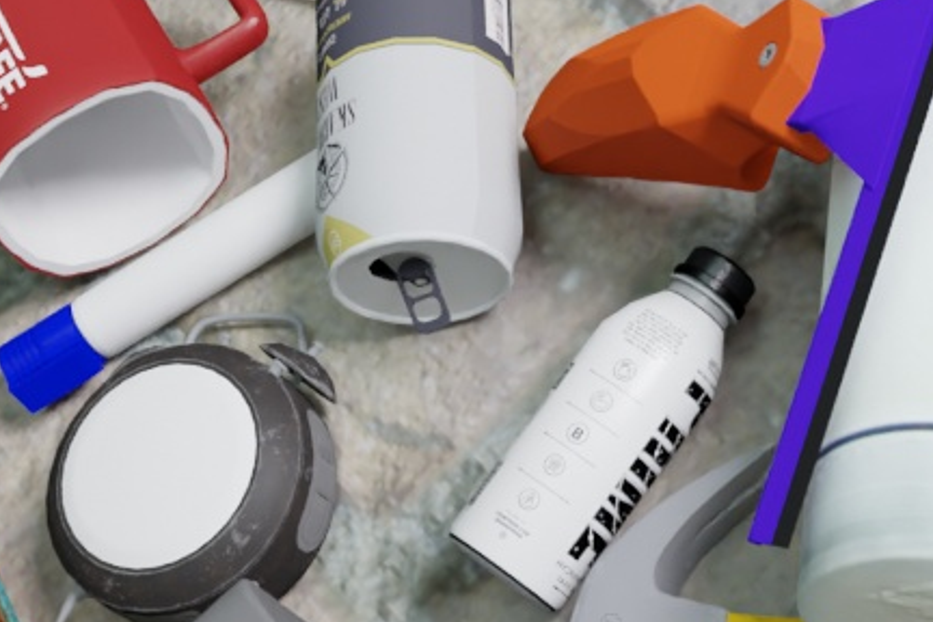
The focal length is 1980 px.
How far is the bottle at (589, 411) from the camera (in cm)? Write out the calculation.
Endpoints: (733, 259), (501, 574)
Physical size ≈ 11.6 cm
Size in pixels = √((733 - 501)² + (574 - 259)²) = 391 px
Depth = focal length × physical size / size in pixels = 1980 × 11.6 / 391 = 58.7 cm
